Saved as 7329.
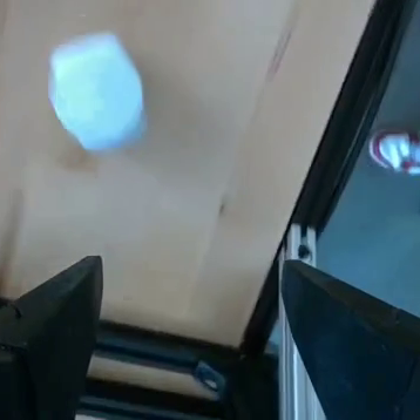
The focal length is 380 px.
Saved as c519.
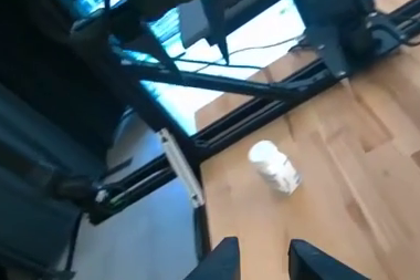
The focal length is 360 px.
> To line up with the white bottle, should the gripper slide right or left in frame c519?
right
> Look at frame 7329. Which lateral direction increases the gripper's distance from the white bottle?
right
